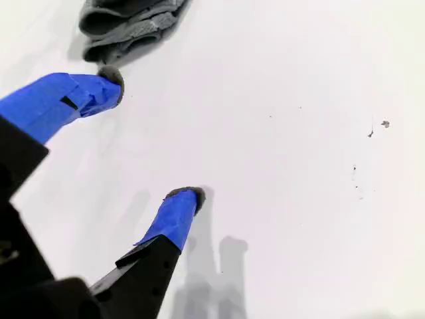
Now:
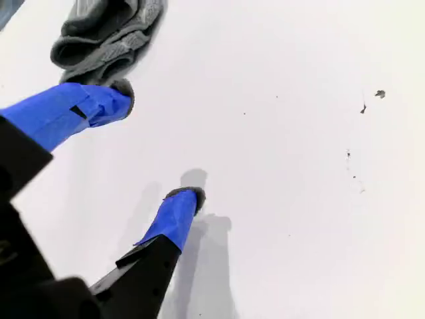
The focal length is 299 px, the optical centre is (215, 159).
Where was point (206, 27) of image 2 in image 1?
out of view
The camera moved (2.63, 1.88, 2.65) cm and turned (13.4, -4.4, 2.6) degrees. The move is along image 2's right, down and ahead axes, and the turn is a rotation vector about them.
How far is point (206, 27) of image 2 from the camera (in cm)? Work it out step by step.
Same point in image 1: out of view, so can't triangulate
Depth by eye ≈ 20.9 cm
